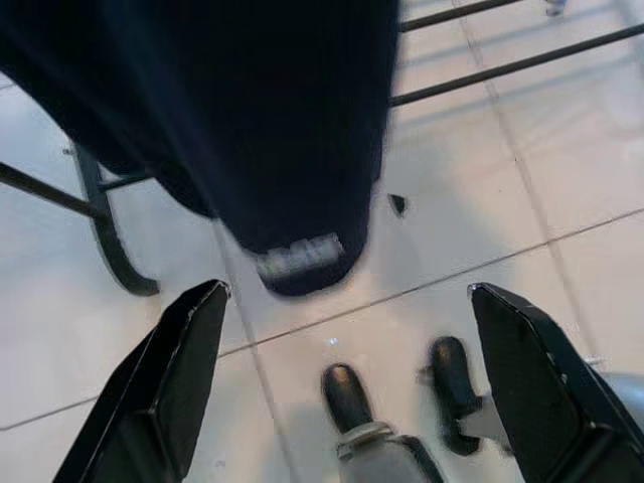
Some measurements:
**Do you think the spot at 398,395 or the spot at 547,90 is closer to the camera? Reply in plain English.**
Looking at the spot at 398,395 and the spot at 547,90, what sits nearer the lens is the spot at 398,395.

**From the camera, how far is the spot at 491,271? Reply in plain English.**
From the viewpoint of this photo, the spot at 491,271 is 29.3 in away.

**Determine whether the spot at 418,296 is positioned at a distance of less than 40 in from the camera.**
Yes.

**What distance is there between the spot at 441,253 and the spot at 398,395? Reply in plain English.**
The distance from the spot at 441,253 to the spot at 398,395 is 10.3 in.

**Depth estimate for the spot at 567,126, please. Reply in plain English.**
Seen from the camera, the spot at 567,126 lies at a depth of 31.7 in.

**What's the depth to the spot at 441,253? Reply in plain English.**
The distance from the camera to the spot at 441,253 is 29.5 in.

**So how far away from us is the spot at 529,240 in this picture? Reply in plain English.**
The distance from the camera to the spot at 529,240 is 29.8 in.

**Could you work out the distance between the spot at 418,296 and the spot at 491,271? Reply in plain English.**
The real-world distance between the spot at 418,296 and the spot at 491,271 is approximately 5.7 in.

